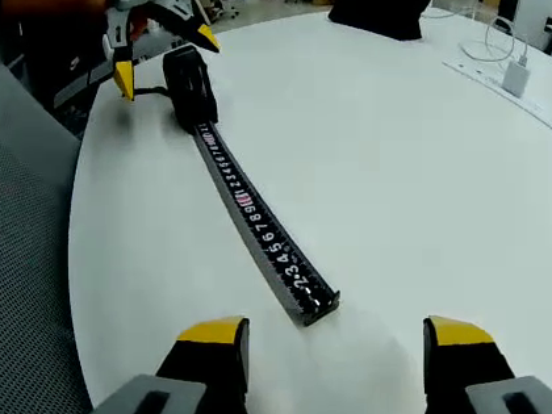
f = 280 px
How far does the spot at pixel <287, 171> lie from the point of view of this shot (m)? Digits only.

0.239

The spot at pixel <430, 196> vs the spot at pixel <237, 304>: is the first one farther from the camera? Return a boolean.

True

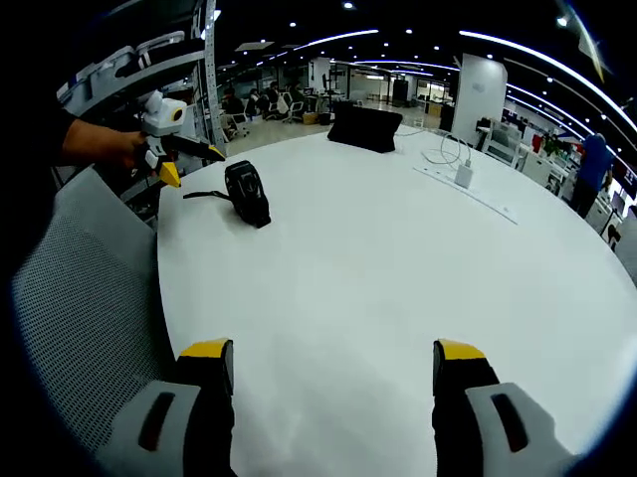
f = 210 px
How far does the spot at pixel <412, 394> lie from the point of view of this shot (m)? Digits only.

0.137

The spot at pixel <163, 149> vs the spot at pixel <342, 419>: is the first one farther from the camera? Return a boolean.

True

